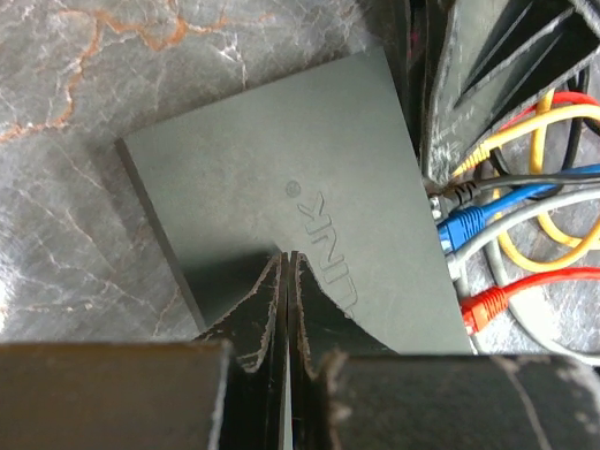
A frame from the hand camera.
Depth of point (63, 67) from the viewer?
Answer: Maybe 5.5 inches.
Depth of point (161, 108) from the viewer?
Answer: Maybe 6.1 inches.
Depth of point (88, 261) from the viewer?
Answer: Maybe 5.9 inches.
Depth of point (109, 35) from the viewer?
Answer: Maybe 5.7 inches.
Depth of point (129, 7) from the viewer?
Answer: Maybe 5.8 inches.
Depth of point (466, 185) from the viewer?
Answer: Maybe 7.7 inches.
